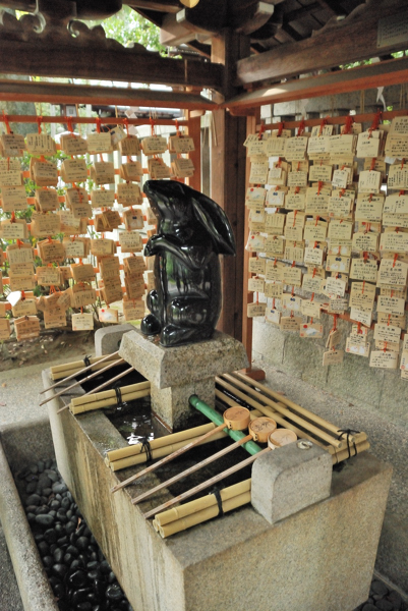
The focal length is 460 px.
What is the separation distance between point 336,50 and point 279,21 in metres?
1.25

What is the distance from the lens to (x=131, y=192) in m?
4.40

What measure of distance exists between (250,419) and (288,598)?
919 millimetres

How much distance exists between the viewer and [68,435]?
3.20m

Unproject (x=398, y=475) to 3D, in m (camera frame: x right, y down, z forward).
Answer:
(1.42, 1.24, 3.39)

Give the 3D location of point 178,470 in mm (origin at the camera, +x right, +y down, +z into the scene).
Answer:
(-138, 900, 2518)

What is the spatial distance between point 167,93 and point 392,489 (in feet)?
11.6

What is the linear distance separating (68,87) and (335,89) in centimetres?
200

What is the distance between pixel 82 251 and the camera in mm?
4340

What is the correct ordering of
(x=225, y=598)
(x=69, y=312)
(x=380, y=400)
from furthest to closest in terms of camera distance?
(x=69, y=312) > (x=380, y=400) > (x=225, y=598)

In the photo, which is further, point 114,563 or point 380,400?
point 380,400

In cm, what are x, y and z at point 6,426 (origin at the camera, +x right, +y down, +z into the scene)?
(-164, 100, 385)

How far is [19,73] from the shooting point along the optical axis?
331cm

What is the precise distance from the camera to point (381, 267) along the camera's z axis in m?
3.51

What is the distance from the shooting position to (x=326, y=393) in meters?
4.65

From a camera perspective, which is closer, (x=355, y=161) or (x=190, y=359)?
(x=190, y=359)

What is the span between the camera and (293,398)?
4539 mm

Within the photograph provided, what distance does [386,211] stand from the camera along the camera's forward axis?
3.36m

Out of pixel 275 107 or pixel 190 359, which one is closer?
pixel 190 359

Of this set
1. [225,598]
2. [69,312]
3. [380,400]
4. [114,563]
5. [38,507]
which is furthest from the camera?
[69,312]

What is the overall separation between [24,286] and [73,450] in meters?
1.76

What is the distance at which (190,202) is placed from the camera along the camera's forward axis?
280cm

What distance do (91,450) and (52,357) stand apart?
336cm
